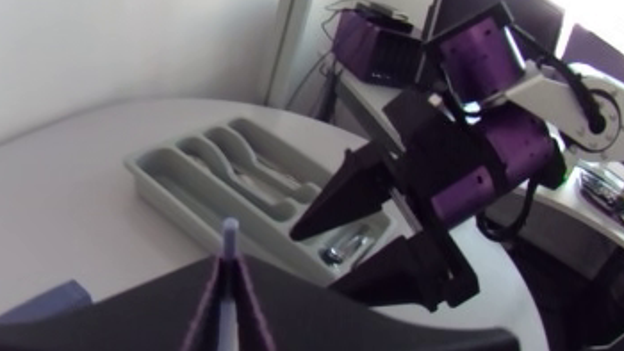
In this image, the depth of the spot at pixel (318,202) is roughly 31.7 cm.
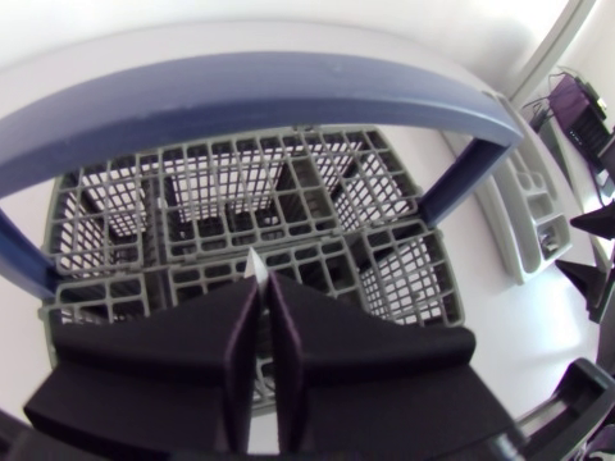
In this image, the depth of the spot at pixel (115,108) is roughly 3.6 cm.
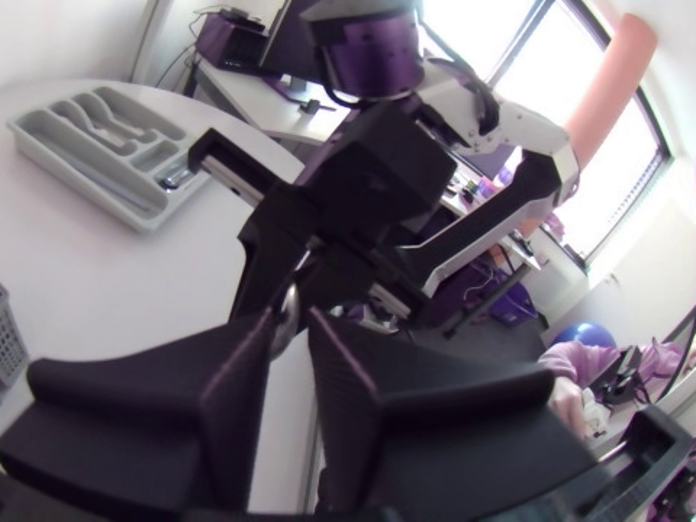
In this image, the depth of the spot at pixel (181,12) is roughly 97.8 cm.
